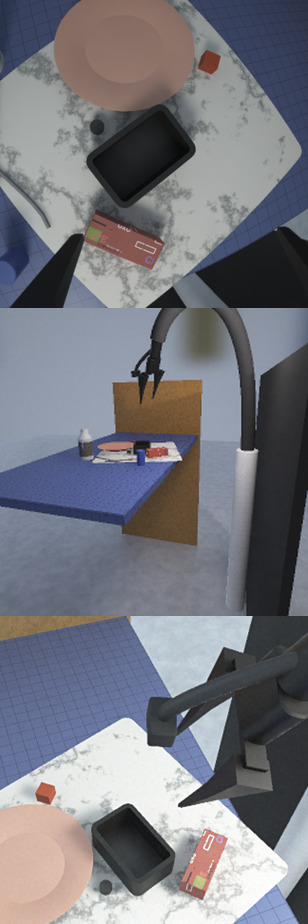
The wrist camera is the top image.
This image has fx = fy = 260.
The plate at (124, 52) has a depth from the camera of 32.9 cm.
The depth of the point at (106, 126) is 32.3 cm.
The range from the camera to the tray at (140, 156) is 32.5 cm.
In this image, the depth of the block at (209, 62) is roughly 33.2 cm.
